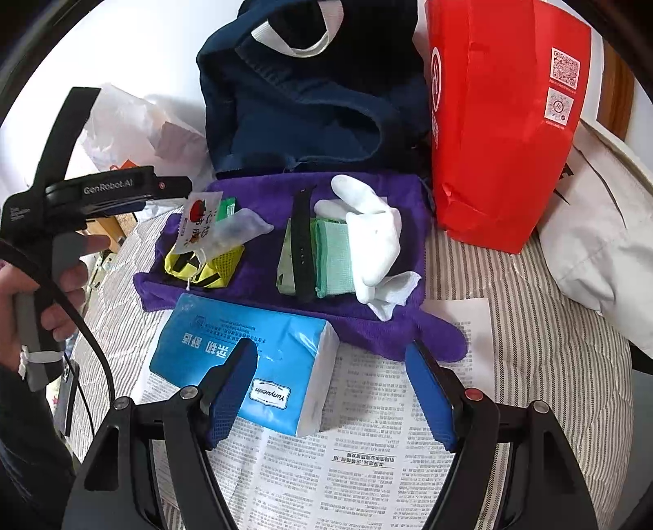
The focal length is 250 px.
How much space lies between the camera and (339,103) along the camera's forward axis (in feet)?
0.76

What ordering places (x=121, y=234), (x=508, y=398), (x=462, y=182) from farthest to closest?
(x=121, y=234)
(x=462, y=182)
(x=508, y=398)

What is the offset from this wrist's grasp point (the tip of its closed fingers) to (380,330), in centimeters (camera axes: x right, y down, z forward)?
(3.7, 0.5, 5.8)

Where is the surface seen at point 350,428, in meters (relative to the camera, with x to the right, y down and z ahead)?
(0.015, 0.123, 0.177)

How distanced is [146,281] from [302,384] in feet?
0.85

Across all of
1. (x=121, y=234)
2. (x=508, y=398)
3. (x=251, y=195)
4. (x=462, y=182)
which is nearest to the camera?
(x=508, y=398)

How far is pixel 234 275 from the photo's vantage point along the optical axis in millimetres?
284

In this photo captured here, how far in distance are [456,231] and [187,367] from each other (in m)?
0.29

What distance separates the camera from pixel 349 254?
21.4 centimetres

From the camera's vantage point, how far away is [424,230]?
24.1 centimetres

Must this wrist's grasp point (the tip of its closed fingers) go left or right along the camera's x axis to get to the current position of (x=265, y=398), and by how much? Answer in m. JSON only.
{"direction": "left", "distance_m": 0.044}

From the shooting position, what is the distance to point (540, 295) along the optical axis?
0.20m

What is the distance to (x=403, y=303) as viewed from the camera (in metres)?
0.20

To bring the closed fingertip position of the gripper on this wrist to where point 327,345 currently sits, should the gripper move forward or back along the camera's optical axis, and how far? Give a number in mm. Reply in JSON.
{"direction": "forward", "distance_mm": 51}

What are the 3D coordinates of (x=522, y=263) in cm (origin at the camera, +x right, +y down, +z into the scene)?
(22.2, -1.6, 23.0)

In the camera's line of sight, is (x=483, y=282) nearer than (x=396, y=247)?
No

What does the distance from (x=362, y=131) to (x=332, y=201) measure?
0.14 meters

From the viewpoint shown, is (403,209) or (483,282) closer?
(483,282)

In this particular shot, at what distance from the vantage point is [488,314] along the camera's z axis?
0.661ft

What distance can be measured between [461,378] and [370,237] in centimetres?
14.4

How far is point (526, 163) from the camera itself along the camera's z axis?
150 millimetres

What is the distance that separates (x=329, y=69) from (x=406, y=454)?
42.4 centimetres

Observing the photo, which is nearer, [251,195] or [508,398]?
[508,398]

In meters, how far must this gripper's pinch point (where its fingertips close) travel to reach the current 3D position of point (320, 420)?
0.09

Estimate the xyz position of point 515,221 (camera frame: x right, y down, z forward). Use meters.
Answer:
(0.189, -0.057, 0.203)

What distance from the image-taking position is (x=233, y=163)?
1.093 feet

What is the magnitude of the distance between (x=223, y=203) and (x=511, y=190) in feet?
1.26
